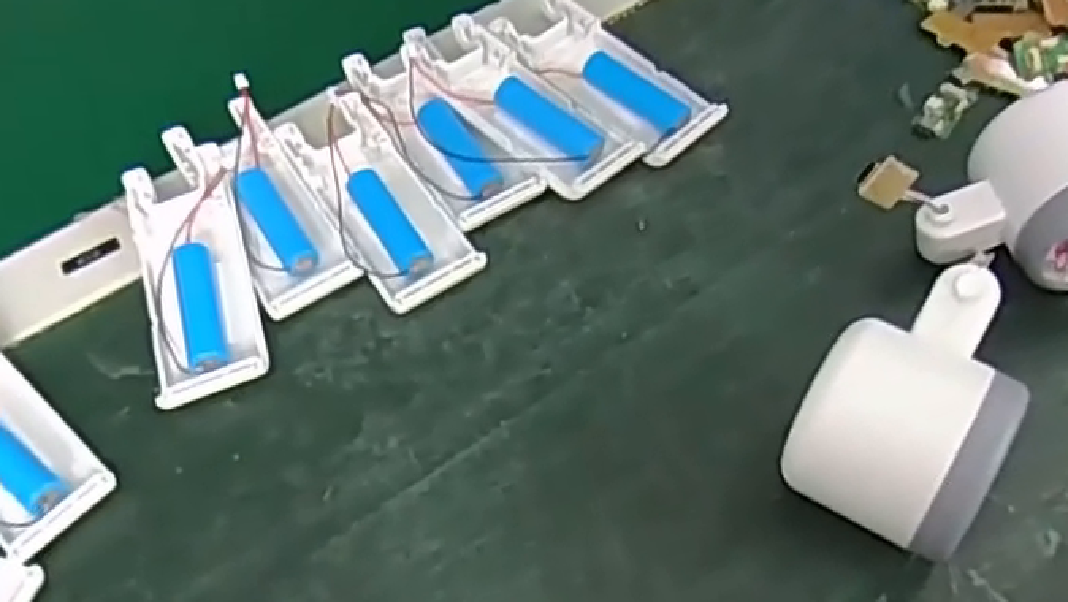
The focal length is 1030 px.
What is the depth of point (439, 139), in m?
0.414
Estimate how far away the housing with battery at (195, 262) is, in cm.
39.3
